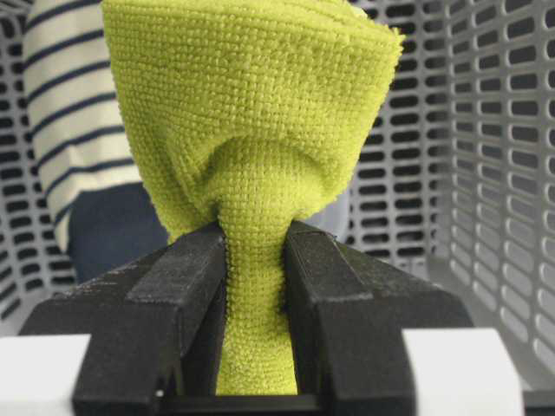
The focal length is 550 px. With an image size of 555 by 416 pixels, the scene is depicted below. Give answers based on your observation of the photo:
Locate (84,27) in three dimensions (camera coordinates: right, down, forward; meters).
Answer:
(-0.120, -0.116, 0.360)

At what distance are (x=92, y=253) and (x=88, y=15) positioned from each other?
16.0 centimetres

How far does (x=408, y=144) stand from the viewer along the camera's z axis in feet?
1.496

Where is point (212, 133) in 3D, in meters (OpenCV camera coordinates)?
(-0.013, -0.017, 0.134)

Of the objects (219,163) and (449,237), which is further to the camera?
(449,237)

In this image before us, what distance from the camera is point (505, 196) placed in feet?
1.202

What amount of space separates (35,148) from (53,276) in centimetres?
14.0

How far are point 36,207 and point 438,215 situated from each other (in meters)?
0.336

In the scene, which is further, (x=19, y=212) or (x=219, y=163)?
(x=19, y=212)

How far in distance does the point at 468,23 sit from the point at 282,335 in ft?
1.030

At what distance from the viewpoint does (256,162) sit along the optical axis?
0.135 m

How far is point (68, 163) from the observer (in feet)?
1.204

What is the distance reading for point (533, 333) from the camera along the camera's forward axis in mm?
344

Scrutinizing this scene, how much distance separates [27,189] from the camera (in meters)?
0.447

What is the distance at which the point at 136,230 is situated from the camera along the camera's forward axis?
1.261 feet

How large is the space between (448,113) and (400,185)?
0.075 meters

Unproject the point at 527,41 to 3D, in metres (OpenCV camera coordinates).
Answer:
(0.149, -0.093, 0.314)

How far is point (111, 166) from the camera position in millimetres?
367

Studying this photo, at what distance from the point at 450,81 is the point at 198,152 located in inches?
13.28

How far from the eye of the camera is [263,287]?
0.142 metres

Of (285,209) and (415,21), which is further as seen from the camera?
(415,21)
